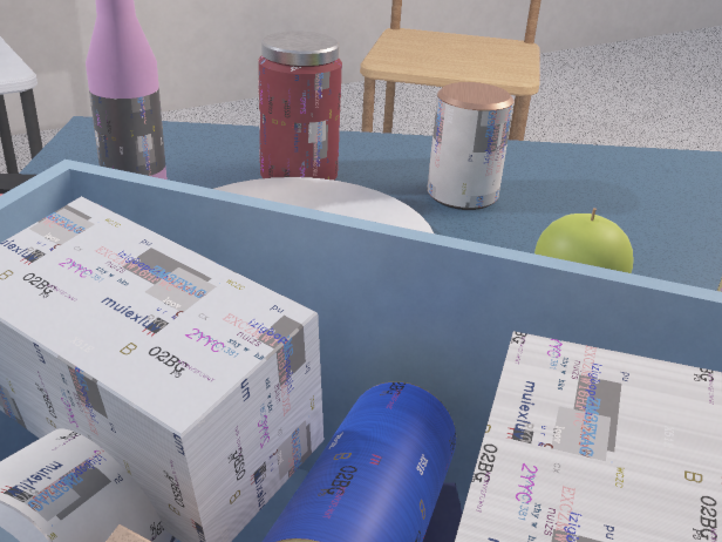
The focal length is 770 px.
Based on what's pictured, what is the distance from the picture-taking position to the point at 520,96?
184.0 centimetres

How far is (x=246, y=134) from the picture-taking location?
91.4 centimetres

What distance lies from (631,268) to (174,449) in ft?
1.51

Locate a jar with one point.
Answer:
(299, 104)

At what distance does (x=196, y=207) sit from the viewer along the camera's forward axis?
0.39 m

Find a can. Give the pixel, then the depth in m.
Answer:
[469,144], 0.732 m

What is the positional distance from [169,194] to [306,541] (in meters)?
0.20

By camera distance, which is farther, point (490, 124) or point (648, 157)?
point (648, 157)

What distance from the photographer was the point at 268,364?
0.845 ft

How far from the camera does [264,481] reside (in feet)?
0.94

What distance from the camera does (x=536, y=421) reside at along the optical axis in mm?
217

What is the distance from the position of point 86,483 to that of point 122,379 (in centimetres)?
4.1

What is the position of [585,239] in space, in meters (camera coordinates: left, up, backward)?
(-0.173, 0.024, -0.591)

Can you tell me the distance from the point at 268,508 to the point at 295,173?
41.3cm

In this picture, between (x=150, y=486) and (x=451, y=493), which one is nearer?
(x=150, y=486)

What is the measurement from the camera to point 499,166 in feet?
2.49

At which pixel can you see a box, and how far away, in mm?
[155, 365], 252 mm

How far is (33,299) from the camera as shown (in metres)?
0.28

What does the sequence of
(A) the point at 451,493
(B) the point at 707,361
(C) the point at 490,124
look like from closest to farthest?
(B) the point at 707,361 < (A) the point at 451,493 < (C) the point at 490,124

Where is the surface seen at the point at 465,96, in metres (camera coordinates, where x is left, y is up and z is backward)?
(-0.100, 0.166, -0.731)
